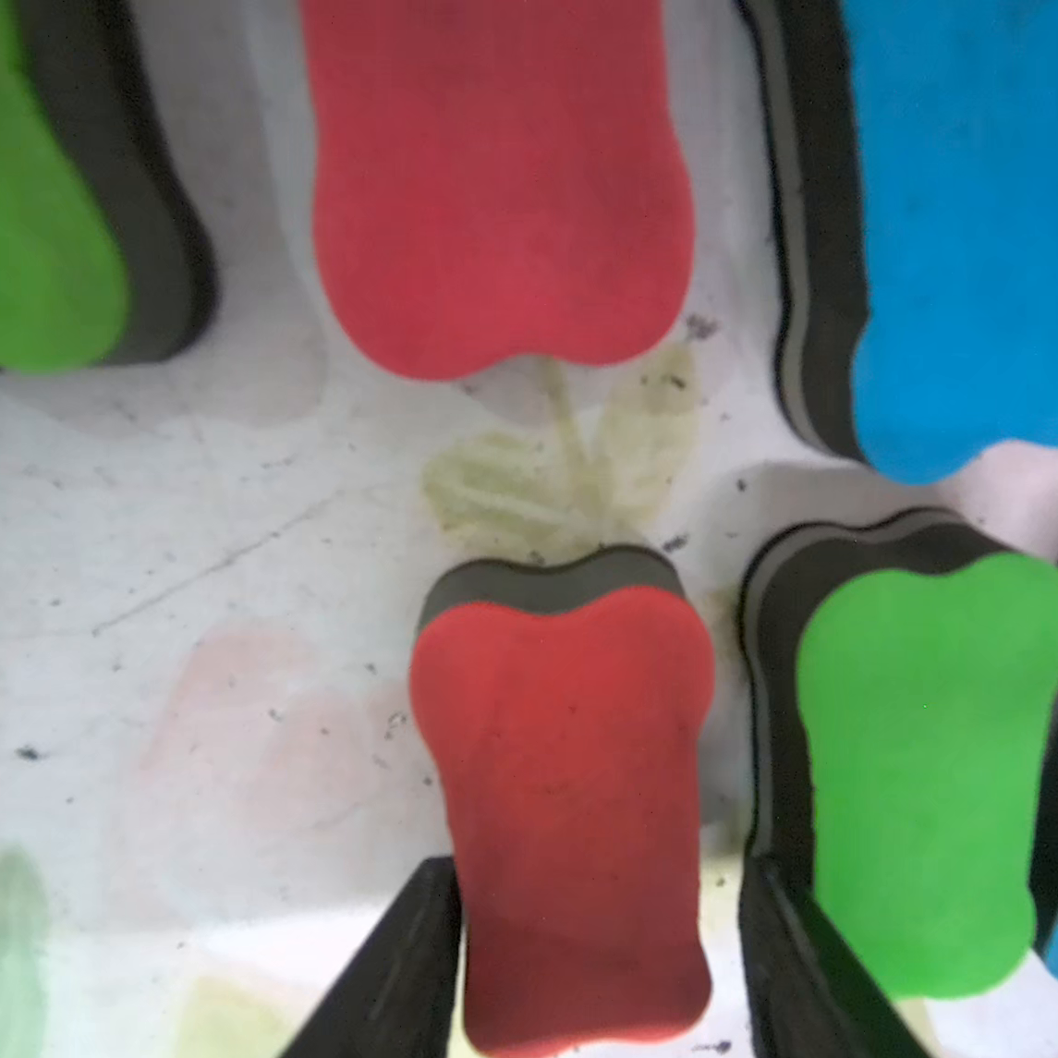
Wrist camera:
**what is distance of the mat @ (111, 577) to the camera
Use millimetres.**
Roughly 86 mm.

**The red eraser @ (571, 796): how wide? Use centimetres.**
Probably around 3.4 cm.

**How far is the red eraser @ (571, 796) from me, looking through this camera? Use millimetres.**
Maybe 83 mm.

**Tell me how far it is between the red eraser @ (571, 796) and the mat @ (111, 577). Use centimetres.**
They're about 7.0 cm apart.

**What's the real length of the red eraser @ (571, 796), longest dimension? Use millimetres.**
It's about 69 mm long.

